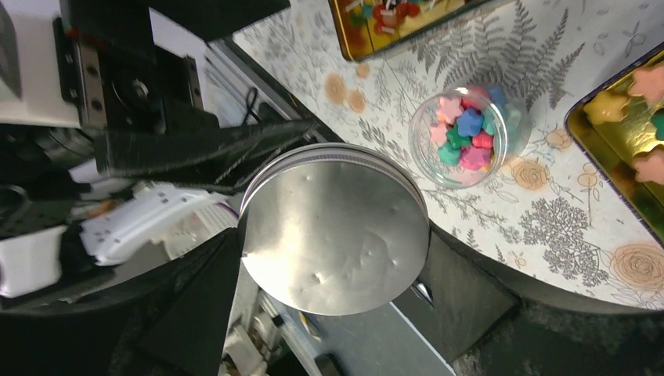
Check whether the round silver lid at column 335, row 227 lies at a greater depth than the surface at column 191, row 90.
no
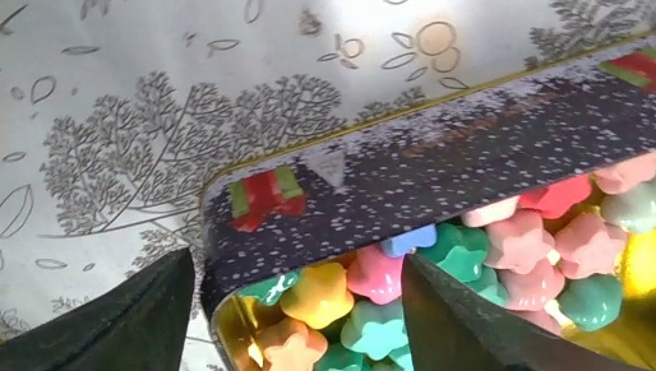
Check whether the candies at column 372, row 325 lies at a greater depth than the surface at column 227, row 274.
yes
